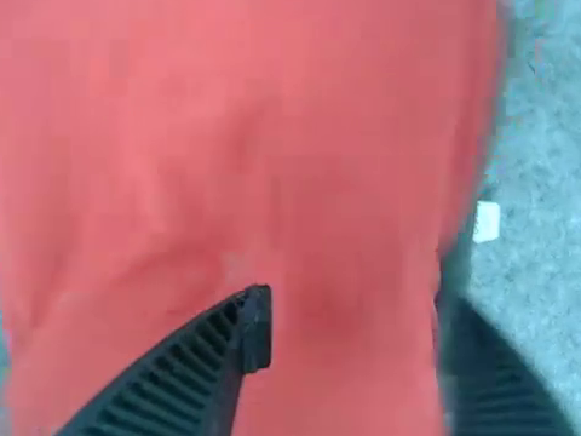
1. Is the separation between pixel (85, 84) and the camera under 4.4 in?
no
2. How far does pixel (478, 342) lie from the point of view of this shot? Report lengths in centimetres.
It's 10.6 cm away.
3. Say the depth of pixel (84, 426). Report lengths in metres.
0.085 m.
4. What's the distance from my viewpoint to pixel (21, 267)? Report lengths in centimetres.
18.2 cm from the camera.
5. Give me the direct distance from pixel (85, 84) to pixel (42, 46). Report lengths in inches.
Around 0.6 in, point to point.
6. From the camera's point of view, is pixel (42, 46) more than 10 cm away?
yes
